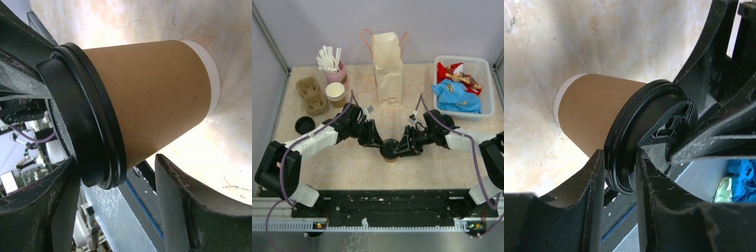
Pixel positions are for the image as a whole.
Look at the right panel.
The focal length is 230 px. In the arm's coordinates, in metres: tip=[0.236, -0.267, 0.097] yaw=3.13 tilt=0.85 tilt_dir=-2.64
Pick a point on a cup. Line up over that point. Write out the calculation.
Cup: at (595, 113)
Going straight down, the gripper lands at: (582, 133)
Gap right in the image ≈ 0.004 m
Gap up in the image ≈ 0.020 m
Image right, in the arm's axes = (cos(yaw), sin(yaw)) = (cos(3.13), sin(3.13)) = (-1.000, 0.012)
Image up, in the arm's axes = (-sin(yaw), cos(yaw)) = (-0.012, -1.000)
Move = gap right × image right + gap up × image up = 0.004 × (-1.000, 0.012) + 0.020 × (-0.012, -1.000) = (-0.004, -0.020) m
Goal = tip + move = (0.236, -0.267) + (-0.004, -0.020) = (0.232, -0.287) m
Distance to move = √((-0.004)² + (-0.020)²) = 0.02040 m
Lined up before moving (within 0.02 m)? 0.02040 ≥ 0.02, so no
